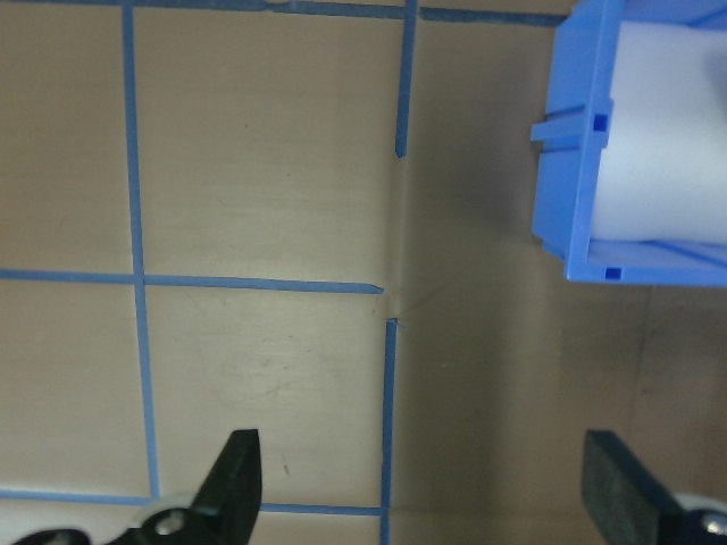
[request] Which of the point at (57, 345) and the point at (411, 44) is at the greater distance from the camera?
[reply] The point at (57, 345) sits farther back.
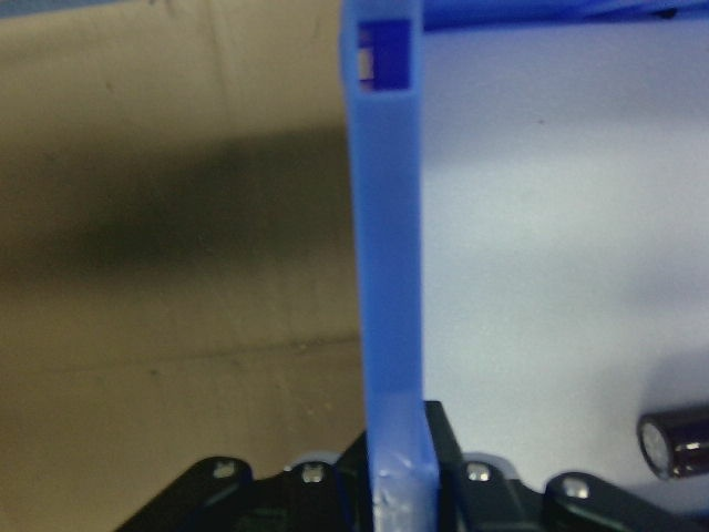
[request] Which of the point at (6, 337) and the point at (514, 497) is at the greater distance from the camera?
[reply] The point at (6, 337) sits farther back.
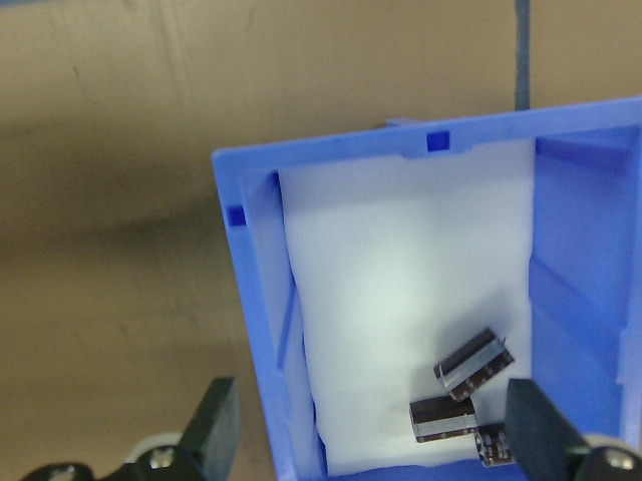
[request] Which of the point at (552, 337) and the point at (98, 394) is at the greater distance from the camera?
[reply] The point at (98, 394) sits farther back.
